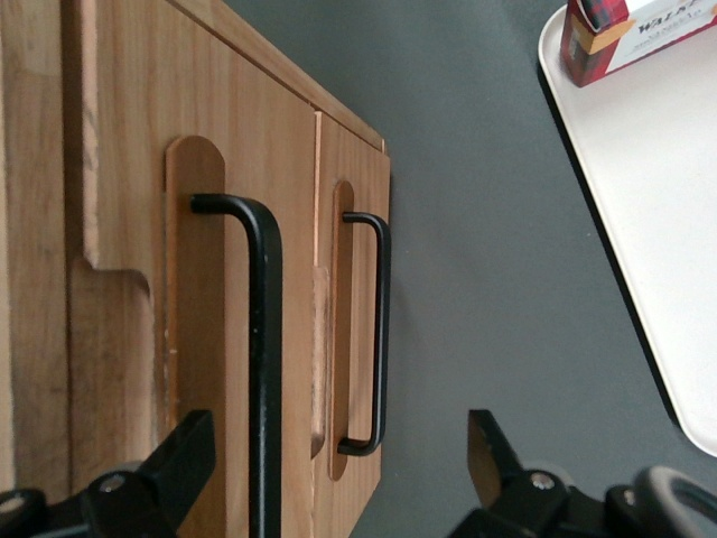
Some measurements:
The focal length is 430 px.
[INFO] the beige tray at <661, 223>/the spot at pixel <132, 36> closer to camera: The spot at pixel <132, 36>
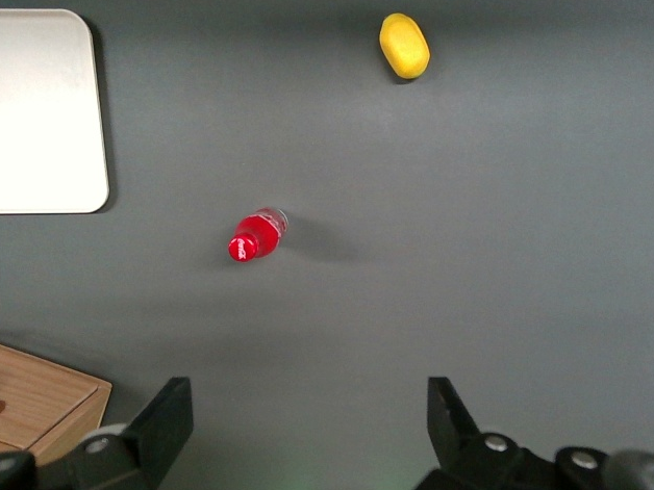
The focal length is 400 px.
[INFO] the red bottle at <255, 236>/the beige tray at <45, 111> closer to camera: The red bottle
